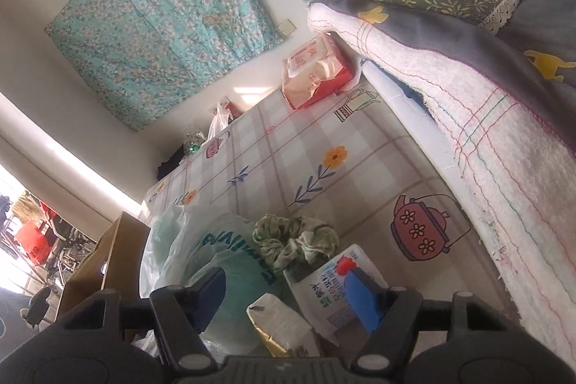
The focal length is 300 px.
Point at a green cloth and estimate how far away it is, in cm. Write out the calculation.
Location: (285, 239)
Edges: (259, 247), (331, 227)
Apparent size = √((331 − 259)² + (247 − 227)²) = 75 px
Physical size ≈ 6.6 cm
Distance = focal length × physical size / apparent size = 300 × 6.6 / 75 = 26.4 cm
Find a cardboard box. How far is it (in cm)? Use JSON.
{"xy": [121, 247], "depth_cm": 41.2}
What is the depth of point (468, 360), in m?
0.05
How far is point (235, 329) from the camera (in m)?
0.22
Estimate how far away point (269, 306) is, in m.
0.21
